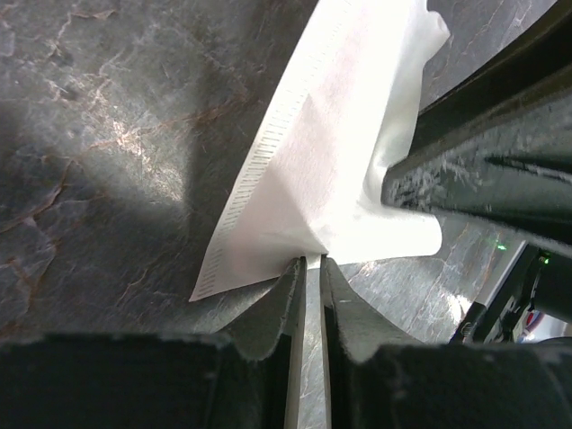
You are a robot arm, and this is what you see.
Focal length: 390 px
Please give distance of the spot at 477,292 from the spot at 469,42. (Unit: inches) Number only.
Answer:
7.3
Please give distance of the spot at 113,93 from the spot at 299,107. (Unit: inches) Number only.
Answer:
2.2
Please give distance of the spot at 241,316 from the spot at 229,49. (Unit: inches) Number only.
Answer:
2.9
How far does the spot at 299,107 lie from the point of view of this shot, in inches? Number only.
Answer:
5.1
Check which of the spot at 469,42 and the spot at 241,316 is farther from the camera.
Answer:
spot at 469,42
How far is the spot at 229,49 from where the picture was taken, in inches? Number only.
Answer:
4.4
